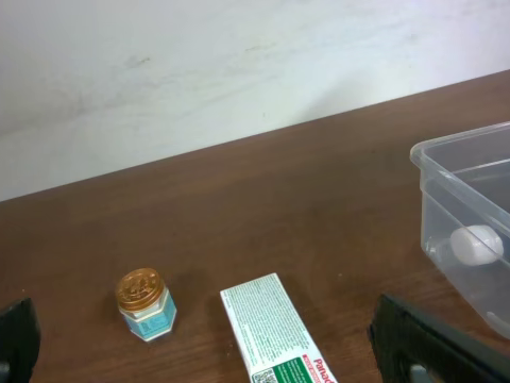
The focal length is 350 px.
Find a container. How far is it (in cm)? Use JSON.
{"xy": [481, 165], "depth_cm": 27.9}
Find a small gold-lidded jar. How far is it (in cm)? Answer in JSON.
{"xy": [141, 293], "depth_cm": 27.9}
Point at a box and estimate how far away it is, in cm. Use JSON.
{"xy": [278, 350], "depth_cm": 22.8}
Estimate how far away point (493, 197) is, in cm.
29.3
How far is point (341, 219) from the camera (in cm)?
37.3
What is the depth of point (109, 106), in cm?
57.0
